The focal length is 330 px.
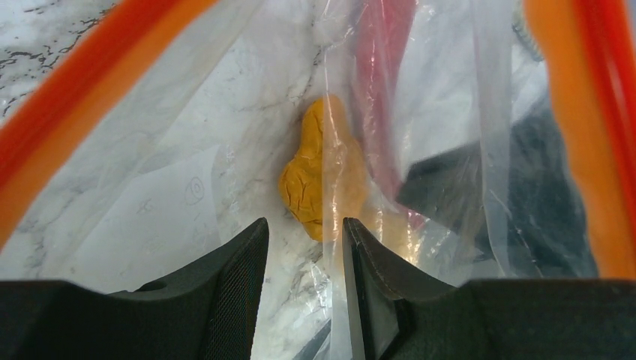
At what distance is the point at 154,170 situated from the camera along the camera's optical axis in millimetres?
139

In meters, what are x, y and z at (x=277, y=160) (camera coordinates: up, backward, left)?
(0.013, -0.179, 0.024)

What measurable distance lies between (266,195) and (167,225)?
0.053m

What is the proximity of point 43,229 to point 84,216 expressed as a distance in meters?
0.013

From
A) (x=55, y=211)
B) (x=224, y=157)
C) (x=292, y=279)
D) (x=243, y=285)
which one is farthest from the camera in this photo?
(x=292, y=279)

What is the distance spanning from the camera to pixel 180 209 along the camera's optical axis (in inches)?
6.02

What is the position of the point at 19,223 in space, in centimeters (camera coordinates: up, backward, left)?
(-1.4, -11.6, 10.9)

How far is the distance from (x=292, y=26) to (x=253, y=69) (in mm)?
28

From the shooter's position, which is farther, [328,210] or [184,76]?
[328,210]

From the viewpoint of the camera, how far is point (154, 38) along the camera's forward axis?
12.1cm

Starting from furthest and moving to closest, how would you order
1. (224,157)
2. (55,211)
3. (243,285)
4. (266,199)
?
(266,199), (224,157), (55,211), (243,285)

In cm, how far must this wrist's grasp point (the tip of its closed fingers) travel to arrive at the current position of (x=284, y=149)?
5.0

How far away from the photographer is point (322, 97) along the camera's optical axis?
0.181 m

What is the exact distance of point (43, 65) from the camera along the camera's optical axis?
0.104 m

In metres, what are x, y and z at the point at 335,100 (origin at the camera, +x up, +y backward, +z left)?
(0.048, -0.186, -0.008)

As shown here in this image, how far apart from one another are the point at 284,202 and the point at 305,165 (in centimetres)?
3.1

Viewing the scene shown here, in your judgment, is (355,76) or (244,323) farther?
(355,76)

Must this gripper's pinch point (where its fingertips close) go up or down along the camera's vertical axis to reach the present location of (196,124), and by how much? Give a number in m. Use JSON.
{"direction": "up", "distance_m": 0.045}

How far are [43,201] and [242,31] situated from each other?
0.334ft

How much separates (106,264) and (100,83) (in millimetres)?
77

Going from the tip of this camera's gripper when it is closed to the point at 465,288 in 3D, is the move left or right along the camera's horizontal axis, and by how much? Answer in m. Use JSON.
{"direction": "right", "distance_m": 0.023}

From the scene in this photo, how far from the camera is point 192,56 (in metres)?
0.132

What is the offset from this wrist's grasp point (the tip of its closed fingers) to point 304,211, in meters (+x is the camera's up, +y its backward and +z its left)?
(0.004, -0.030, 0.002)

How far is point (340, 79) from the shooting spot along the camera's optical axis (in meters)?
0.185

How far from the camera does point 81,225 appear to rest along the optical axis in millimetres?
128

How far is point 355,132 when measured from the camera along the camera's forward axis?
0.199 meters

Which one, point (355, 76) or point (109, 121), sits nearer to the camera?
point (109, 121)
